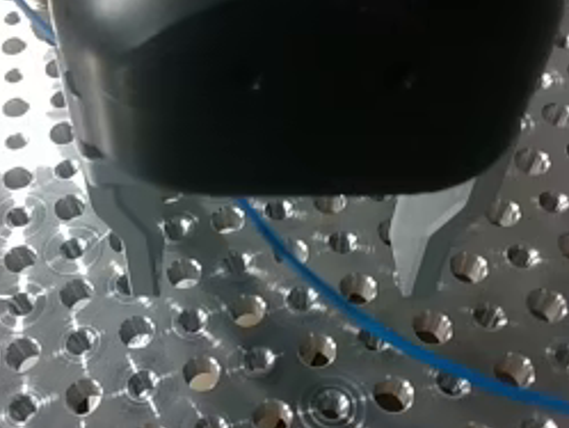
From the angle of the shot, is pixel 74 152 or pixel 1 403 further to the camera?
pixel 74 152

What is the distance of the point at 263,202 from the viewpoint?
18.6 cm

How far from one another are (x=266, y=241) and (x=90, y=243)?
4.7 centimetres

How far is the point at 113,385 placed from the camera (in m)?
0.16

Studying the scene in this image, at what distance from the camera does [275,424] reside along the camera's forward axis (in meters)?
0.16

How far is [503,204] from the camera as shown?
0.614 feet

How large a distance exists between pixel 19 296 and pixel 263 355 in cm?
6.4

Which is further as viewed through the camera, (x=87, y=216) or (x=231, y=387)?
(x=87, y=216)

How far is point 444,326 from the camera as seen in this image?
16.8 centimetres

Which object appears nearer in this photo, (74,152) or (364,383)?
(364,383)

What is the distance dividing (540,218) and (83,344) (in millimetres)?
119

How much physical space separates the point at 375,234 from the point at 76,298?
0.08 meters

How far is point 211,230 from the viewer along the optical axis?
0.18 metres

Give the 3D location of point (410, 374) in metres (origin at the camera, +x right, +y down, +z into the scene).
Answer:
(0.028, 0.036, 0.159)

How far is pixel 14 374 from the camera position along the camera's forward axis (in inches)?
6.25

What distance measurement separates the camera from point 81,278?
6.84 inches

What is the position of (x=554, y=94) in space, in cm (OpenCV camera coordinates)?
(7.7, -3.4, 20.9)

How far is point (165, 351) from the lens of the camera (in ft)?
0.53

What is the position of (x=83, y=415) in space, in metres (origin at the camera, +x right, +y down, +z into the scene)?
(-0.046, 0.046, 0.154)

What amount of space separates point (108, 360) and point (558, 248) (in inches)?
4.49
